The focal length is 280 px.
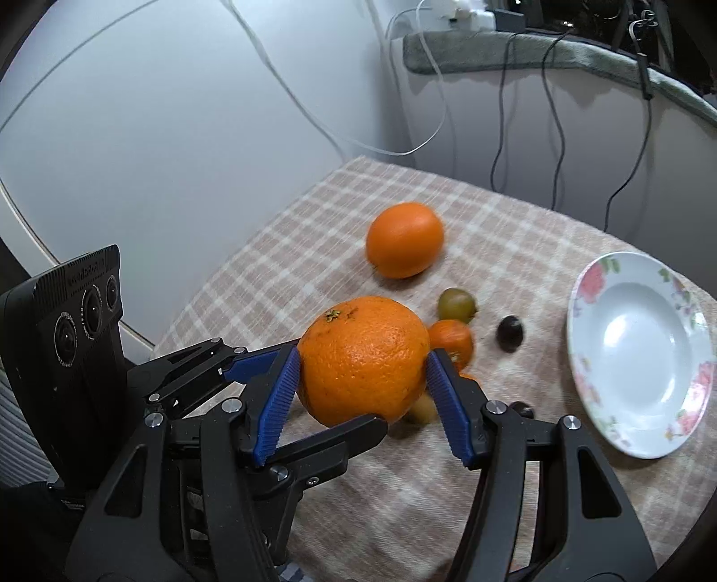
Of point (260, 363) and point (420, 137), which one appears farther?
point (420, 137)

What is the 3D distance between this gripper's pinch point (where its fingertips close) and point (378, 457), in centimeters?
9.6

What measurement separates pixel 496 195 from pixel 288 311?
0.915 ft

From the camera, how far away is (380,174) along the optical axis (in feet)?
1.294

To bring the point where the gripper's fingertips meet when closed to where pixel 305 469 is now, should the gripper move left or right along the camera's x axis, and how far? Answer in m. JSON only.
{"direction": "left", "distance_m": 0.020}

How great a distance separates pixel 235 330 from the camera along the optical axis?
27.9cm

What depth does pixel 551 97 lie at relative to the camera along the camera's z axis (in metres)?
0.274

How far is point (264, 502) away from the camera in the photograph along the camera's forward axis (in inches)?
2.51

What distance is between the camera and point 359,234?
1.054 ft

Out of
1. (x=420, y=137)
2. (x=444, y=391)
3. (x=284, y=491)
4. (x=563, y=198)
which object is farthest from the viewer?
(x=420, y=137)

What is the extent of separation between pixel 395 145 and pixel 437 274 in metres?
0.403

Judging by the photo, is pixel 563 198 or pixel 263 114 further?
pixel 563 198

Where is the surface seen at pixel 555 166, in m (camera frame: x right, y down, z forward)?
(0.338, -0.202, 0.360)

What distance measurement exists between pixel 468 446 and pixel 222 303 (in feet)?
1.053

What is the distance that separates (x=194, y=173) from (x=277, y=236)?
147mm

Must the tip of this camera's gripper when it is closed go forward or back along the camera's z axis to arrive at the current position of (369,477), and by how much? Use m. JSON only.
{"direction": "forward", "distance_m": 0.030}

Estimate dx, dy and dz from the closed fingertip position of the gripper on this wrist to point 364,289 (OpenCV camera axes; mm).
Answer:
(3, -30, 140)

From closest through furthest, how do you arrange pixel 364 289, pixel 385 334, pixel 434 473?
pixel 385 334
pixel 434 473
pixel 364 289

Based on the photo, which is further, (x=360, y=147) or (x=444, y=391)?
(x=360, y=147)

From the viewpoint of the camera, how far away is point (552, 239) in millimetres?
239

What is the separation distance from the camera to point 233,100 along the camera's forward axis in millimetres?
278

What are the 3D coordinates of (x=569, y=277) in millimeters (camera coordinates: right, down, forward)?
(199, -5, 208)

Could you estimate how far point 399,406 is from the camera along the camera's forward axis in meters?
0.111

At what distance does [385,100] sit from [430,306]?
445 millimetres

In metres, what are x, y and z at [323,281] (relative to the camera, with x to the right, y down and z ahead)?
(-0.039, -0.002, 0.289)

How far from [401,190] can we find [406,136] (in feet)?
0.922

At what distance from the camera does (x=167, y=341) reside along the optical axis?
0.307 m
